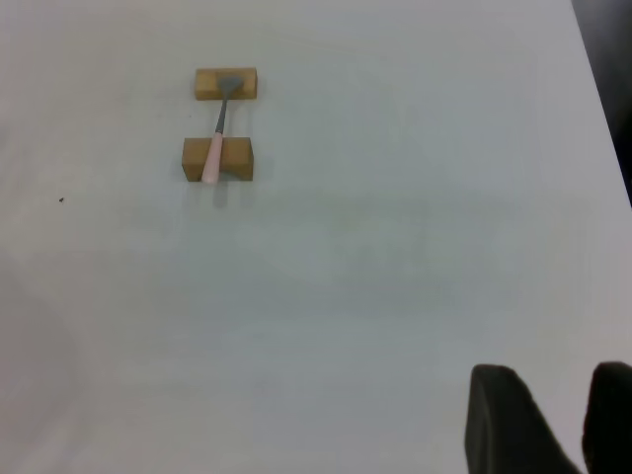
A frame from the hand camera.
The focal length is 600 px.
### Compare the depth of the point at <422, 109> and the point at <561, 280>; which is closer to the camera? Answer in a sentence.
Between the point at <561, 280> and the point at <422, 109>, the nearer to the camera turns out to be the point at <561, 280>.

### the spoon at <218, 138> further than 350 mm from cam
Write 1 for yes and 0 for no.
1

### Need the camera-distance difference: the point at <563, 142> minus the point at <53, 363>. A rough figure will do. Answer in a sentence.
The camera's distance to the point at <563, 142> is greater than its distance to the point at <53, 363> by 98 mm.

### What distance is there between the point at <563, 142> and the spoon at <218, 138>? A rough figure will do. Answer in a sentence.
A straight line from the point at <563, 142> to the spoon at <218, 138> would be 323 mm long.

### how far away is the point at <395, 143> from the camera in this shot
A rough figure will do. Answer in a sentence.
The z-distance from the camera to the point at <395, 143> is 575 mm.

